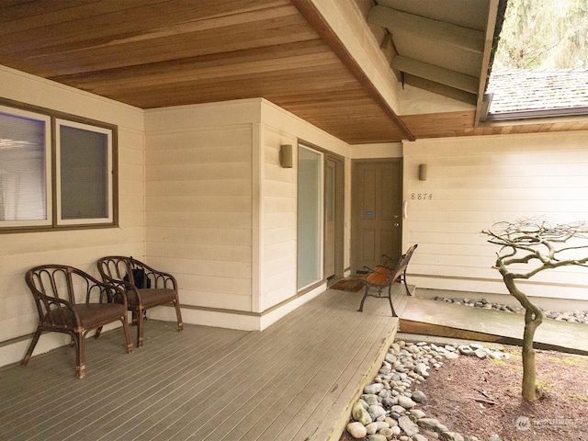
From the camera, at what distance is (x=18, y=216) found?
11.2ft

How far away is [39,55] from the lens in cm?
301

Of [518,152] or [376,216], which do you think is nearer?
[518,152]

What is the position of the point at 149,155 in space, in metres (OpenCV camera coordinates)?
(-1.74, -0.78, 4.75)

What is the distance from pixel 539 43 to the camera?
6.90m

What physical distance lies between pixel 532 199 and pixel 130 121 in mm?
5949

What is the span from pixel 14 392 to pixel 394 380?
2994mm

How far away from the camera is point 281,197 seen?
4781 millimetres

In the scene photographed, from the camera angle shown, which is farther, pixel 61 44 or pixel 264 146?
pixel 264 146

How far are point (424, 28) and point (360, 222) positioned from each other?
4.49 meters

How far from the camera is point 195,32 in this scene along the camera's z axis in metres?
2.57

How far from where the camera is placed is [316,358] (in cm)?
357

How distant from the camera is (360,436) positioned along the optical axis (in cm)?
263

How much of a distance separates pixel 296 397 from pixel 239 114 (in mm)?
2897

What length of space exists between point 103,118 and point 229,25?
2362mm

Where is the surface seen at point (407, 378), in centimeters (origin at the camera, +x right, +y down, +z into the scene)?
(103, 144, 358)

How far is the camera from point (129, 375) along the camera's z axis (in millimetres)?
3174

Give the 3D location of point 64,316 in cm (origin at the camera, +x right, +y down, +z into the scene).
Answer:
(-184, 77, 317)

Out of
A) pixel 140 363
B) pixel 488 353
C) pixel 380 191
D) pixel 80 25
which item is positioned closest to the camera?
pixel 80 25

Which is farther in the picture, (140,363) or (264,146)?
(264,146)

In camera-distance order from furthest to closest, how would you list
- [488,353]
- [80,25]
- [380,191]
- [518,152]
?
[380,191] > [518,152] > [488,353] > [80,25]

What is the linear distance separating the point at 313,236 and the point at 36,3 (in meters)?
4.41

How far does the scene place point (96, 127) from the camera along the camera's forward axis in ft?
13.5
